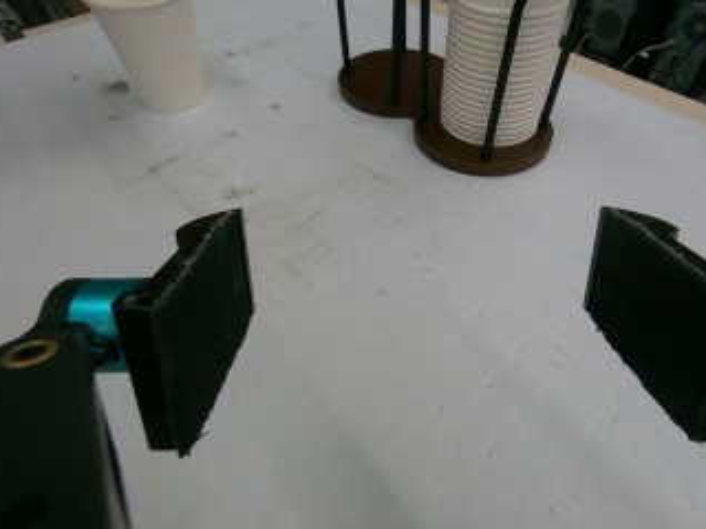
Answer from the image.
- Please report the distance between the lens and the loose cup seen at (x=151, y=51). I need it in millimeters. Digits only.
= 377
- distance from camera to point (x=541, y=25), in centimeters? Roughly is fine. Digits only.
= 28
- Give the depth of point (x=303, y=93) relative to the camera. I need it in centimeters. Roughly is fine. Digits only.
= 43
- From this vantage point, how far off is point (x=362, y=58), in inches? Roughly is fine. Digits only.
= 18
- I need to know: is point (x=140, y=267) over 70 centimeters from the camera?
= No
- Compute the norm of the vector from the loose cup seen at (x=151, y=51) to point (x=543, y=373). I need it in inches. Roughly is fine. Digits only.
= 14
